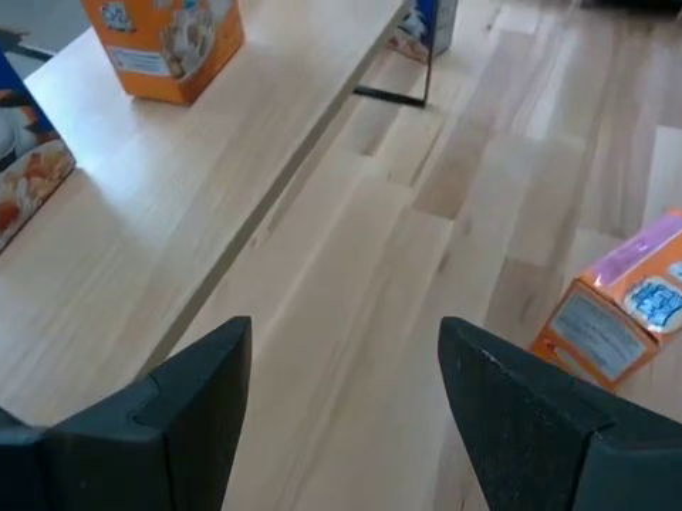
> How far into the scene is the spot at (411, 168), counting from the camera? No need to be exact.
It's about 17 inches away.
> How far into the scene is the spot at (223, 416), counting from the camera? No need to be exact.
It's about 3 inches away.
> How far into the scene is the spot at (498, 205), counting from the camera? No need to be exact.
It's about 15 inches away.
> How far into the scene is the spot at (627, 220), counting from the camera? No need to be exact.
It's about 15 inches away.
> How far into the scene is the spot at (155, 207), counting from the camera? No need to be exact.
It's about 8 inches away.
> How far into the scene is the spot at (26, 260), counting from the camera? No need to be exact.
It's about 8 inches away.
